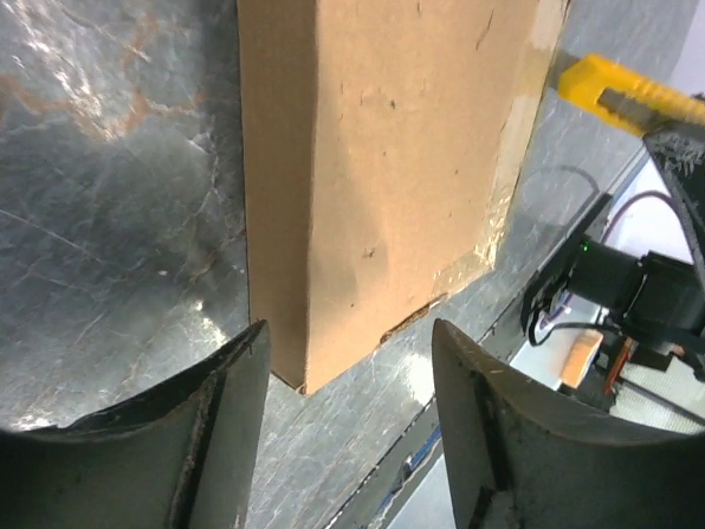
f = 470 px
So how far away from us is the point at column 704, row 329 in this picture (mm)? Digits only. 412
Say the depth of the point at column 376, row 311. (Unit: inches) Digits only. 6.7
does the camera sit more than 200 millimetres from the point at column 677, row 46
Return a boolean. true
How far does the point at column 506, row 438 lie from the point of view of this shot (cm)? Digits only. 7.4
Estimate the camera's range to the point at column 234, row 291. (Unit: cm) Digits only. 15.8
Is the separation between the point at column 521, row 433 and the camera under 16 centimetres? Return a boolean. true
